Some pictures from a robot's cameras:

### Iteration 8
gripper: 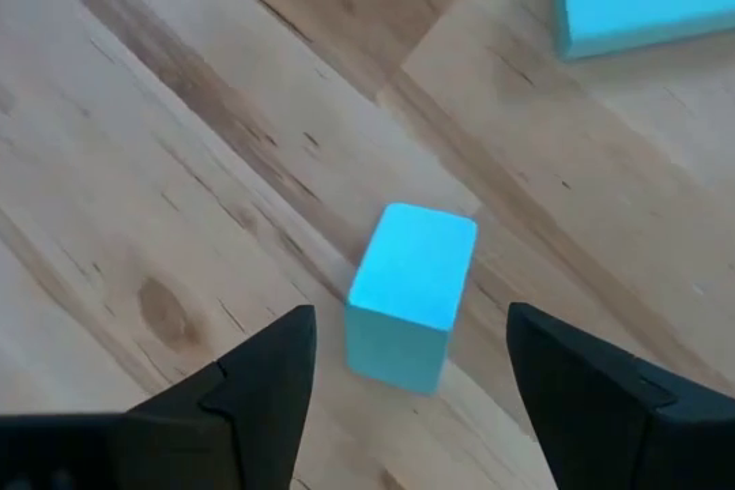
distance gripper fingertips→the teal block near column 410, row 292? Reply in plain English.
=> I estimate 15 millimeters.

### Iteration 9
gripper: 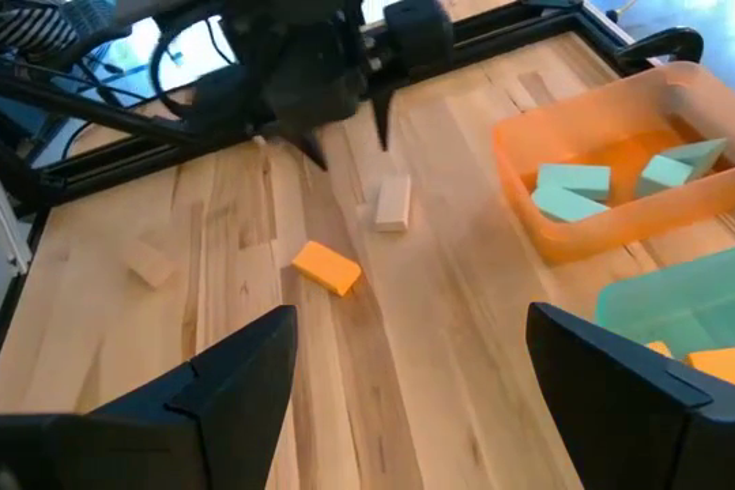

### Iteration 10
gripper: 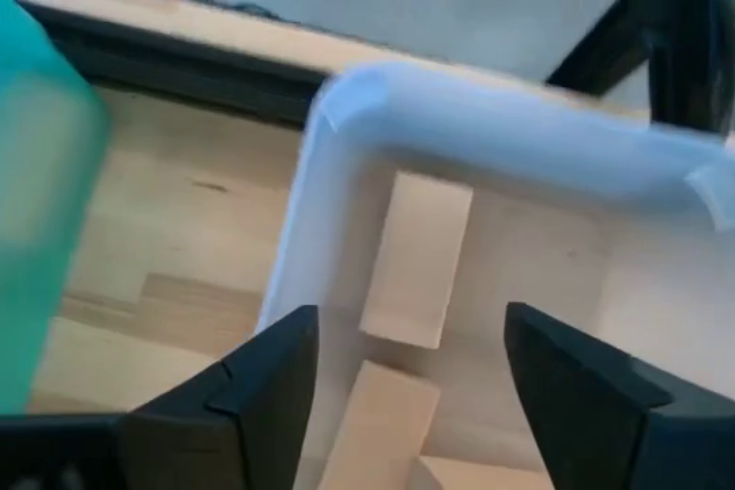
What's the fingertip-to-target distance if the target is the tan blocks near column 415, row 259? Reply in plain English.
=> Looks like 57 millimeters.
